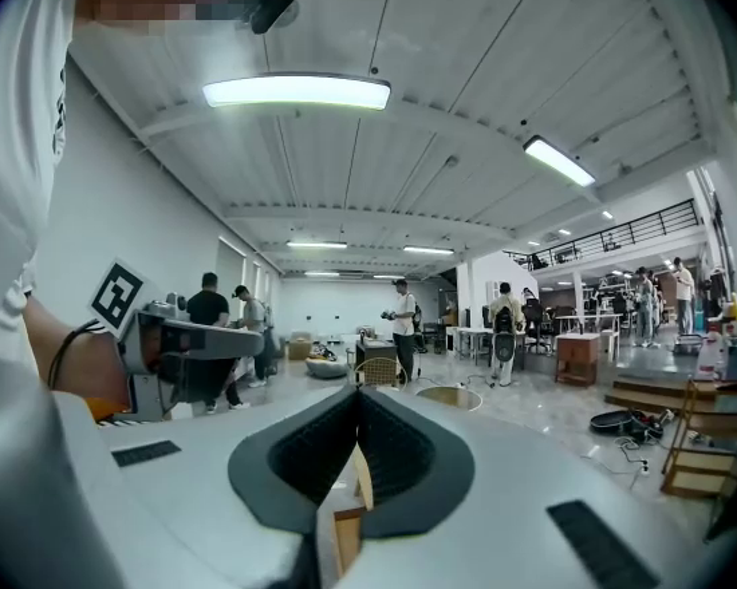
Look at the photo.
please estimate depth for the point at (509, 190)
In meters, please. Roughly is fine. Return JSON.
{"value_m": 2.3}
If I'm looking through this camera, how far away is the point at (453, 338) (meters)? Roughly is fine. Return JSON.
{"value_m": 5.2}
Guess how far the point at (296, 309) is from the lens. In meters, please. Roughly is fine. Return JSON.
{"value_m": 5.5}
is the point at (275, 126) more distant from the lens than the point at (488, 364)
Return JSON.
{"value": false}
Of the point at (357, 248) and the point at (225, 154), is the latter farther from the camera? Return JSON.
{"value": false}
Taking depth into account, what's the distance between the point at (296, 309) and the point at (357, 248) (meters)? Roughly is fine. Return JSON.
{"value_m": 2.5}
